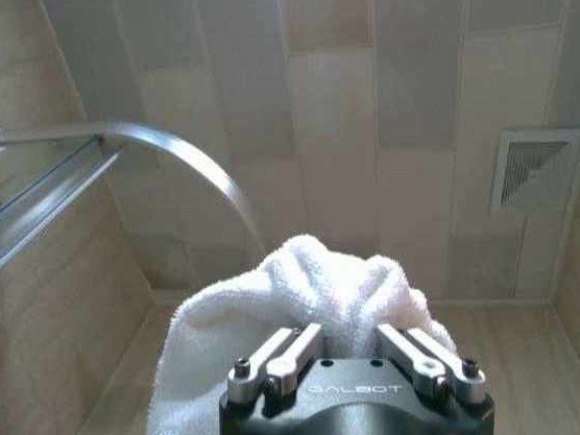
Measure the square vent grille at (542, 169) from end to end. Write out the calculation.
Physical span ≈ 28.6 cm
Endpoints: (496, 168), (573, 171)
Span in the image = √((573 - 496)² + (171 - 168)²) = 77 px
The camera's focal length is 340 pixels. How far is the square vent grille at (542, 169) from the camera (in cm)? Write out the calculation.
Depth = focal length × physical span / span in the image = 340 × 28.6 / 77 = 126.3 cm
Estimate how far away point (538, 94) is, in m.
1.225
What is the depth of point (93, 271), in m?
1.469
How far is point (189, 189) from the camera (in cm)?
153.0
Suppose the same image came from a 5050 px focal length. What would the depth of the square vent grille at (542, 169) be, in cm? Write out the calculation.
Depth = focal length × physical span / span in the image = 5050 × 28.6 / 77 = 1875.7 cm
